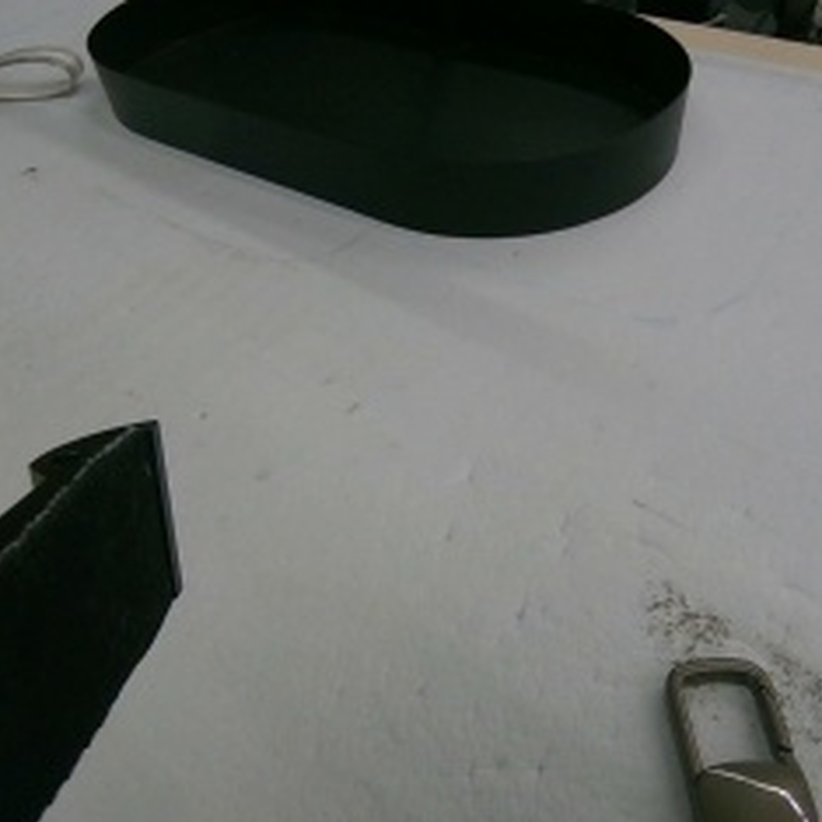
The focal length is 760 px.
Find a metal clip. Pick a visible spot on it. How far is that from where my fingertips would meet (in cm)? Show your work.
Where the fingertips would meet: at (510, 463), depth ~ 11.2 cm
Metal clip: at (753, 795), depth ~ 13.7 cm
Ahead = object depth - fingertip depth = 13.7 - 11.2 = 2.5 cm
Right of the fingertips ~ 4.6 cm
Down from the fingertips ~ 6.2 cm
Total distance = sqrt(ahead**2 + right**2 + down**2) = sqrt(2.5**2 + 4.6**2 + 6.2**2) = 8.1 cm
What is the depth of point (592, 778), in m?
0.146
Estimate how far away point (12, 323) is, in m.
0.258
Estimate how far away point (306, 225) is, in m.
0.288
